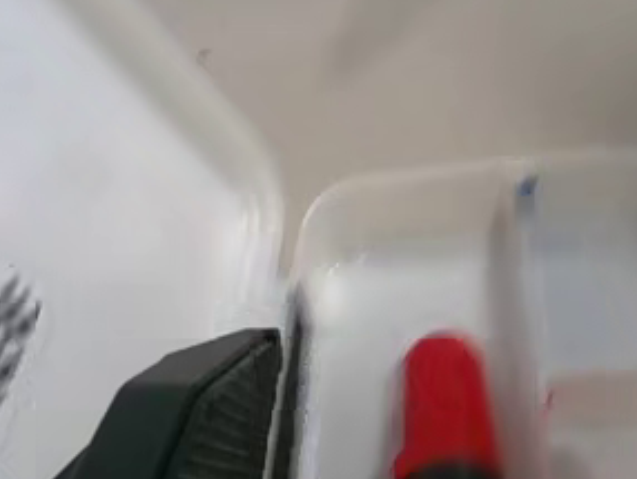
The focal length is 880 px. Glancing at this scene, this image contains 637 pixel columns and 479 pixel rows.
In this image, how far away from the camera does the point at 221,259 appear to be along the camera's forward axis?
0.603 ft

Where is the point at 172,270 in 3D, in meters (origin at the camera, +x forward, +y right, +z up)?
(0.171, -0.027, -0.006)

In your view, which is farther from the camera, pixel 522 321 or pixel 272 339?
pixel 522 321

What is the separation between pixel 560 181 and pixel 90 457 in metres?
0.148

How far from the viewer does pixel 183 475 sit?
0.071 meters

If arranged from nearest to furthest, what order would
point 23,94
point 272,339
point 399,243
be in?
point 272,339, point 23,94, point 399,243

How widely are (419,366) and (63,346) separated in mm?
63

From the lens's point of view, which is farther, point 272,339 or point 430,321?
point 430,321

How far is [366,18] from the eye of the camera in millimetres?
292

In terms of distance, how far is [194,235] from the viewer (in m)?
0.180

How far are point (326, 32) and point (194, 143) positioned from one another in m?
0.117

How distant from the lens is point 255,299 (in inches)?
7.37

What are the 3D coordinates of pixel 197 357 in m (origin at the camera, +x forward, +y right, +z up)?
(0.098, -0.013, -0.013)

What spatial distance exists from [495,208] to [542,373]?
53 mm

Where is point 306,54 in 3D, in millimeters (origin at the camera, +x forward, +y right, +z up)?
(283, -3, 58)

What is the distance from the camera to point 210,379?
0.085m

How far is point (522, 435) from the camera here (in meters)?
0.151

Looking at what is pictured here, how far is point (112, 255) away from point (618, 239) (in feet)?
0.337

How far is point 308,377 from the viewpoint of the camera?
18.3 centimetres

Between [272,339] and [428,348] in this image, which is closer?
[272,339]

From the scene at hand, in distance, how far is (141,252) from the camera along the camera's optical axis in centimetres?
16.5

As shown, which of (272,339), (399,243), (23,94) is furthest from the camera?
(399,243)

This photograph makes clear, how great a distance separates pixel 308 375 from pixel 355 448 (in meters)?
0.021
